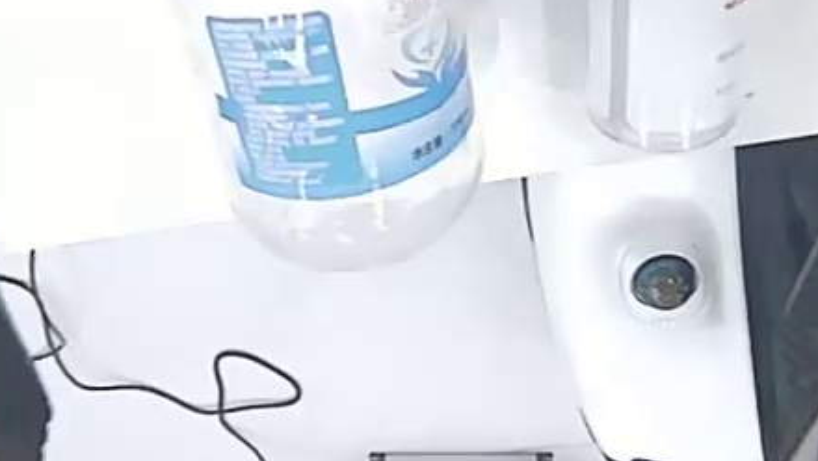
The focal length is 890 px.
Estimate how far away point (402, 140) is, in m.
0.195
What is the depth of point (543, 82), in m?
0.255
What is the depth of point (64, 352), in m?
1.273
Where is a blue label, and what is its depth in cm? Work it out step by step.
Pixel: (302, 140)
Edges: (219, 111), (471, 97)
Apparent span = sqrt((471 - 219)**2 + (111 - 97)**2) = 252 px
Physical span ~ 5.7 cm
Distance from the camera = focal length * physical span / apparent span = 890 * 5.7 / 252 = 20.1 cm
